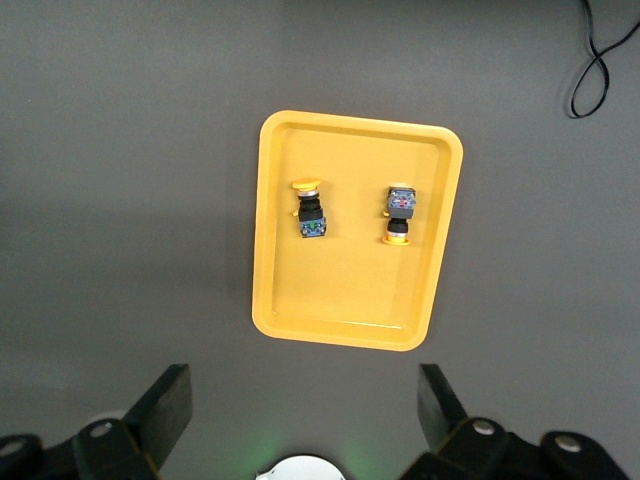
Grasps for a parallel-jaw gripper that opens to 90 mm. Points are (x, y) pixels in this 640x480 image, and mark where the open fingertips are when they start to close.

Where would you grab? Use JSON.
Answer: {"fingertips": [[376, 212], [417, 214]]}

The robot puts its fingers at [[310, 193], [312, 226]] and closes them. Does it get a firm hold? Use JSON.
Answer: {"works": false, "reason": "too_narrow"}

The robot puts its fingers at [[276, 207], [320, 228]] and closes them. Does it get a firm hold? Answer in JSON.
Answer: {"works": false, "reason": "finger_hits_object"}

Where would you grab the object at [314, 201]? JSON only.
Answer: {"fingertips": [[292, 208], [330, 204]]}

